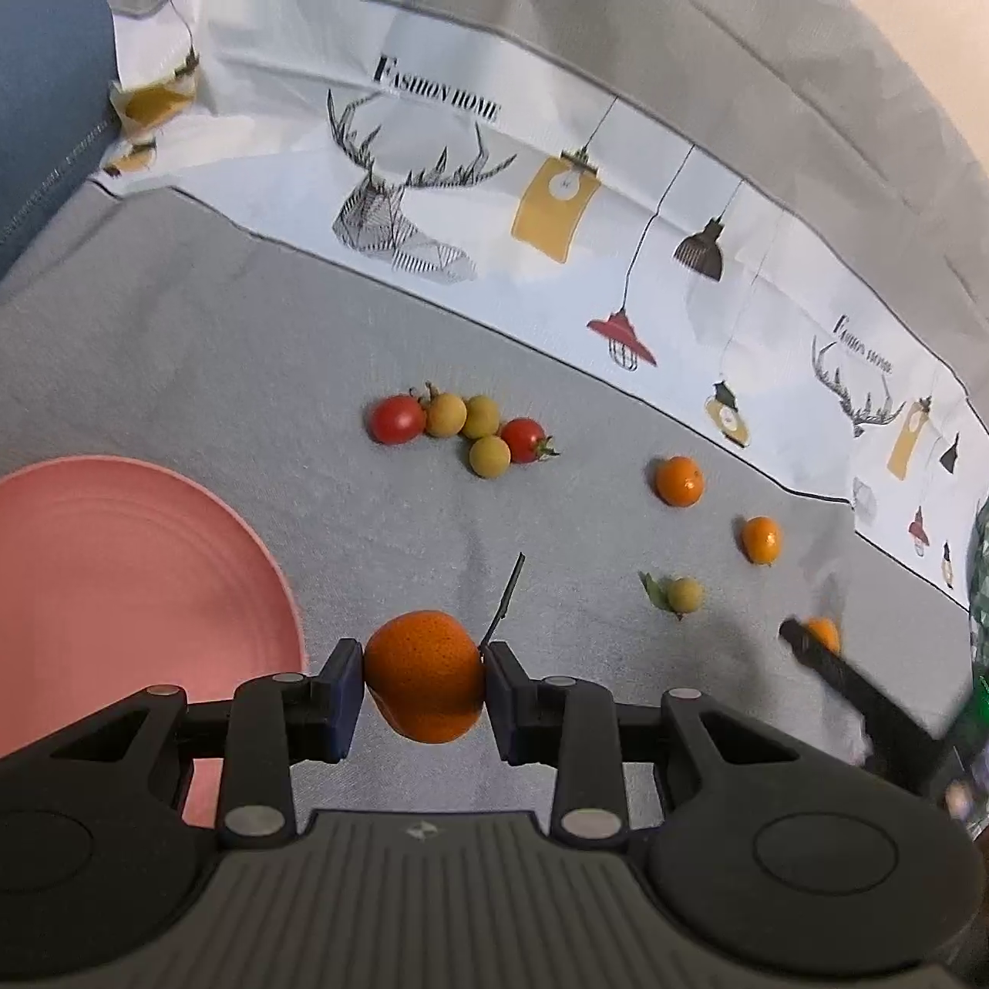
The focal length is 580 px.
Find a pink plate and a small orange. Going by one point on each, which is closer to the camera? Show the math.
Pink plate: at (84, 583), depth ≈ 23.8 cm
Small orange: at (422, 662), depth ≈ 13.3 cm
Comparison: 13.3 < 23.8
Closer: small orange
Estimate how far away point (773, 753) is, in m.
0.07
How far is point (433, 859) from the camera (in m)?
0.05
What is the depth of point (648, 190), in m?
0.47
